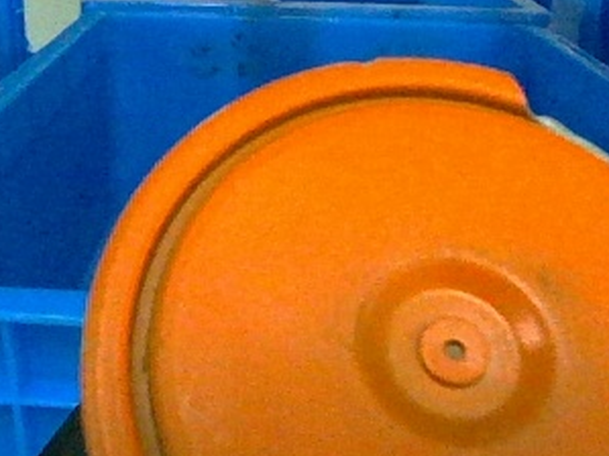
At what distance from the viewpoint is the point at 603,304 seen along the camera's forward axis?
2.65 inches

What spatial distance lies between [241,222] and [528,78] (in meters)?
0.55

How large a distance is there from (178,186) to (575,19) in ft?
2.79

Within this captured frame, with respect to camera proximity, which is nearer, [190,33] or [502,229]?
[502,229]

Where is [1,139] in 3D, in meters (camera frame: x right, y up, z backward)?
(-0.133, 0.039, -0.348)

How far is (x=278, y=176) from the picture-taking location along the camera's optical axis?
65mm

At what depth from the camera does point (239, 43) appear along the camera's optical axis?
1.941 feet

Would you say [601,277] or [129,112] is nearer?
[601,277]

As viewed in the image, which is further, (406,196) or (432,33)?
(432,33)

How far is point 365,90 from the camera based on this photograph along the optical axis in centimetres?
6.9

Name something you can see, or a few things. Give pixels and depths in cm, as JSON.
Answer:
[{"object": "orange cap", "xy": [459, 383], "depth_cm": 6.5}]

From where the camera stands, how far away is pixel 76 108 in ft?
1.63

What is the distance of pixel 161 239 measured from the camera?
0.06 metres

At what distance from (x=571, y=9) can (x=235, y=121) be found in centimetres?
85.4

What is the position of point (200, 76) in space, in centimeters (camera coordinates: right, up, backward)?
(-7.7, 11.2, -59.6)

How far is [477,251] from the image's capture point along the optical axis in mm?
66

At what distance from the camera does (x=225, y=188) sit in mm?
65
